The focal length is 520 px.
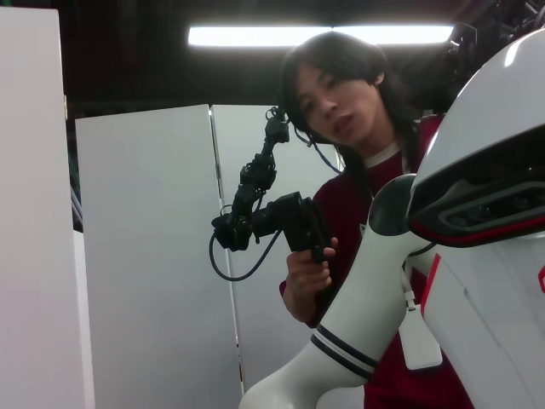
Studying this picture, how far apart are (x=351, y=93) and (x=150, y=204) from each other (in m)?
0.762

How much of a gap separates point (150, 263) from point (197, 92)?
3977 mm

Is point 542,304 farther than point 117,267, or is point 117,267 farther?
point 117,267

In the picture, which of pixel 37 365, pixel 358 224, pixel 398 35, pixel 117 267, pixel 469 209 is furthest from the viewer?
pixel 398 35

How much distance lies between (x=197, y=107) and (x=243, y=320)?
636 millimetres

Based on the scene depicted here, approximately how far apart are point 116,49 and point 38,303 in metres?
4.064

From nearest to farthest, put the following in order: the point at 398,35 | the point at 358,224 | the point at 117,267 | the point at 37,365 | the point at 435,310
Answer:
the point at 435,310 → the point at 37,365 → the point at 358,224 → the point at 117,267 → the point at 398,35

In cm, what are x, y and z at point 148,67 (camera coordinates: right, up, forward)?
(-107.1, 126.5, 473.2)

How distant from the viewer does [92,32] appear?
4251 millimetres

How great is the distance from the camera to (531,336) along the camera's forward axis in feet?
1.064

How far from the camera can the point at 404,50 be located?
15.385ft

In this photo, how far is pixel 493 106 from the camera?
0.285m

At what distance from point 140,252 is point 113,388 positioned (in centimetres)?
36.3

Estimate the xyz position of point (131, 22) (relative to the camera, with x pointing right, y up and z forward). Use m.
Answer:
(-1.085, 1.483, 4.200)

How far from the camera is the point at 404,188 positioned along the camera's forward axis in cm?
53.6

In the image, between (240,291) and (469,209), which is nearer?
(469,209)

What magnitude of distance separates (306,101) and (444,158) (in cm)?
65.4

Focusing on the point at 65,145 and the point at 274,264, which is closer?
the point at 65,145

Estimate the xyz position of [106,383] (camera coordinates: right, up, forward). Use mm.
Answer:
(-420, -466, 1377)

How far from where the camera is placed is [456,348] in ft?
1.321

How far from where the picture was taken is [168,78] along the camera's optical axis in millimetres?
4914

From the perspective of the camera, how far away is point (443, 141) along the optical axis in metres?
0.320

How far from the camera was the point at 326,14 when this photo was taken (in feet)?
14.513
